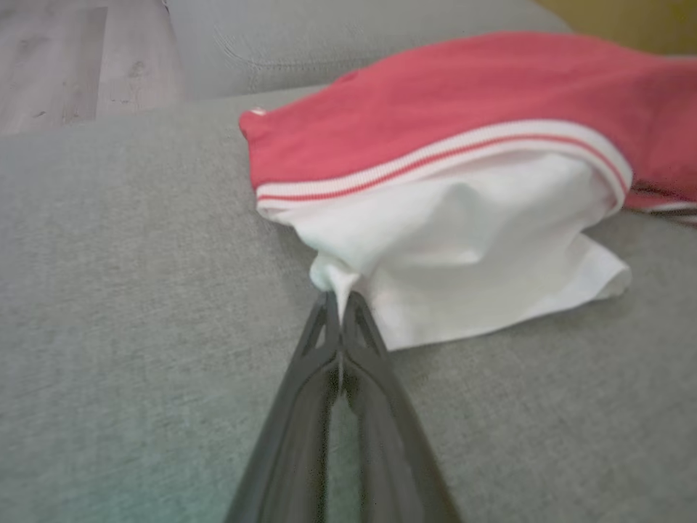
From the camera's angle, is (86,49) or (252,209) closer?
(252,209)

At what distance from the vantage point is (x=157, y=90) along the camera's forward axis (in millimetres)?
1046

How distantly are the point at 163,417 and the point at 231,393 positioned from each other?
0.018 m

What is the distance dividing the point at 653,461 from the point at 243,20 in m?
0.526

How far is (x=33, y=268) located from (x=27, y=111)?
1.188 metres

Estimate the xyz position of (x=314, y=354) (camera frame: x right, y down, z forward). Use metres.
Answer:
(-0.008, 0.020, 0.076)

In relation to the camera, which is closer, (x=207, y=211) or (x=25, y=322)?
(x=25, y=322)

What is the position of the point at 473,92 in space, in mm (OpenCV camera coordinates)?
(52, -70, 151)

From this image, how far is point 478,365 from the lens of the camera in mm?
104

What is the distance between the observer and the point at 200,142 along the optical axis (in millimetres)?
185

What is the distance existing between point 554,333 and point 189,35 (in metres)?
0.621

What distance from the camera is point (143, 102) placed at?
3.192 feet

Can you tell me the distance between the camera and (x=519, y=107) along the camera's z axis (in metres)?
0.128

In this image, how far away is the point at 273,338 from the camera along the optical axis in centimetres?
10.6

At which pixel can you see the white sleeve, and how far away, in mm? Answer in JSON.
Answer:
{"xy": [456, 239], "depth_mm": 105}

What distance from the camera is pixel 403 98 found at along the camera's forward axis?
150 mm

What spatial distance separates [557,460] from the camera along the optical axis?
0.088 metres

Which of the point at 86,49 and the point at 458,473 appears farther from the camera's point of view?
the point at 86,49
